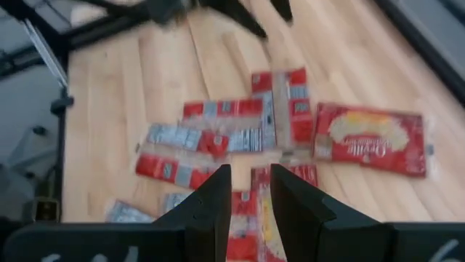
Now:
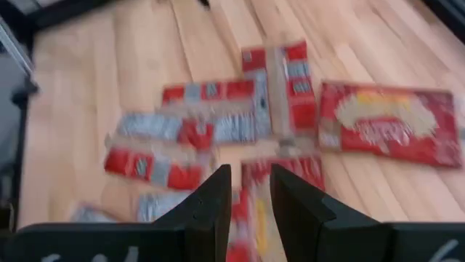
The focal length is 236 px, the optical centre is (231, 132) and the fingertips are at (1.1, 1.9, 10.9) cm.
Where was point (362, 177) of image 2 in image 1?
[349, 183]
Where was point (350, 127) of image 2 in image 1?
[340, 141]
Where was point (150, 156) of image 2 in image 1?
[175, 162]
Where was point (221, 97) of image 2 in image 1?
[235, 113]
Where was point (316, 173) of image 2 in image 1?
[312, 179]
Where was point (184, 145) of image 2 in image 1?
[203, 153]
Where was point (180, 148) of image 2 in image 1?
[200, 156]
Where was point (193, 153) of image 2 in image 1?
[211, 160]
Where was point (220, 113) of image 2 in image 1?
[234, 127]
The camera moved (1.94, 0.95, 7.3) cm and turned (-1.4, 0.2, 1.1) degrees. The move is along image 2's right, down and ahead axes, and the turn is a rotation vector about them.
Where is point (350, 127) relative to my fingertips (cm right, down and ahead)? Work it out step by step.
Same point in image 1: (340, 141)
Lens distortion: small
Without the rotation = (340, 141) rotated by (1.4, -0.2, -1.1) degrees = (339, 133)
Disparity in x = 339 - 350 = -11 px
Pixels from centre = 339 - 231 = 108 px
Depth = (focal length × move right - pixels from centre × move ahead) / disparity = (236 × 1.94 - 108 × 7.3) / (-11) = (457.84 - 788.4) / (-11) = -330.56 / (-11) = 30.1 cm
Right of the camera ≈ 15.4 cm
Down from the camera ≈ -0.6 cm
Offset = (right, down, depth) - fingertips = (15.4, -0.6, 30.1) - (1.1, 1.9, 10.9) = (14.3, -2.5, 19.2) cm
Would the fingertips close on that exact spot? no
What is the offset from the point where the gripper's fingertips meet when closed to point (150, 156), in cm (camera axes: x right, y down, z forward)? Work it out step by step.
Same point in image 1: (175, 162)
Lens distortion: small
Without the rotation = (175, 162) rotated by (1.4, -0.2, -1.1) degrees = (175, 157)
Disparity in x = 175 - 150 = 25 px
Pixels from centre = 175 - 231 = -56 px
Depth = (focal length × move right - pixels from centre × move ahead) / disparity = (236 × 1.94 - (-56) × 7.3) / 25 = (457.84 - (-408.8)) / 25 = 866.64 / 25 = 34.7 cm
Right of the camera = (x - centre x) × depth / focal length = (150 - 231) × 34.7 / 236 = -11.9 cm
Down from the camera = (y - centre y) × depth / focal length = (156 - 132) × 34.7 / 236 = 3.5 cm
Offset = (right, down, depth) - fingertips = (-11.9, 3.5, 34.7) - (1.1, 1.9, 10.9) = (-13.0, 1.6, 23.8) cm
Would the fingertips close on that exact spot? no
